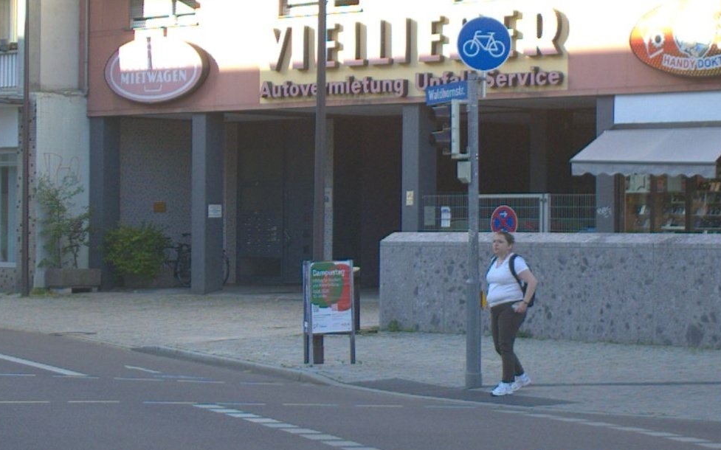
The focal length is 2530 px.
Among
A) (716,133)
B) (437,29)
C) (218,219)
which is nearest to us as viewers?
(716,133)

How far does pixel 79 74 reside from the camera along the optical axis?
51414 millimetres

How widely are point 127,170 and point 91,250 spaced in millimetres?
1898

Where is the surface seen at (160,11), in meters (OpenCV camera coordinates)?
(-4.03, -4.27, 50.83)

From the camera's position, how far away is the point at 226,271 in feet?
162

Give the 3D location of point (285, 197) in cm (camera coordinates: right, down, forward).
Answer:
(-158, -58, 5328)

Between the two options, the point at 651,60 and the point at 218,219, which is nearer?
the point at 651,60

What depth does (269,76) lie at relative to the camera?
48318 mm

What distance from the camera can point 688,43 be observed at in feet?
135

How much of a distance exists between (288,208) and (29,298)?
262 inches

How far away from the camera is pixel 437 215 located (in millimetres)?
45364

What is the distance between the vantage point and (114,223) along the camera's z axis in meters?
50.9

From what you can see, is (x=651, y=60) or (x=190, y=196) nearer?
(x=651, y=60)

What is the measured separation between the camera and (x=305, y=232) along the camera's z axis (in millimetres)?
53042

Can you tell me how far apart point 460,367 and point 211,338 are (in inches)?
381

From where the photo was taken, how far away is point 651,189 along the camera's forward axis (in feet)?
133

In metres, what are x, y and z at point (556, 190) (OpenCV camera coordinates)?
(3.70, -0.65, 47.93)

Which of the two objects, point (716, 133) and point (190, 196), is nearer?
point (716, 133)

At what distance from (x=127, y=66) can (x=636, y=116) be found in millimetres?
13030

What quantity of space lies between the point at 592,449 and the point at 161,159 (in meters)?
32.0

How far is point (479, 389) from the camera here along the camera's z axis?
29.4m

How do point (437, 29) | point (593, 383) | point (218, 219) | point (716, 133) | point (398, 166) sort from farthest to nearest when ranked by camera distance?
1. point (398, 166)
2. point (218, 219)
3. point (437, 29)
4. point (716, 133)
5. point (593, 383)

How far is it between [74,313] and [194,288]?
3097 millimetres
